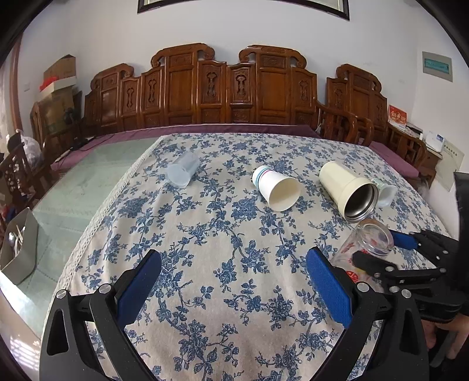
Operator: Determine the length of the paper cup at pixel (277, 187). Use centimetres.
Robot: approximately 9.9 cm
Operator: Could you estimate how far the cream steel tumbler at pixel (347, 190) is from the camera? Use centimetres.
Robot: approximately 27.9 cm
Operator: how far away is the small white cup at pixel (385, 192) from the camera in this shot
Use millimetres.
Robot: approximately 326 mm
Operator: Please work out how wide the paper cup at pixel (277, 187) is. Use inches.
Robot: approximately 2.3 in
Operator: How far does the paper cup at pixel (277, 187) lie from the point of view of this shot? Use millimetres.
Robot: approximately 306 mm
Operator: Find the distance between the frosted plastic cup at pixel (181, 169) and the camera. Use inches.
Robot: approximately 14.8 in
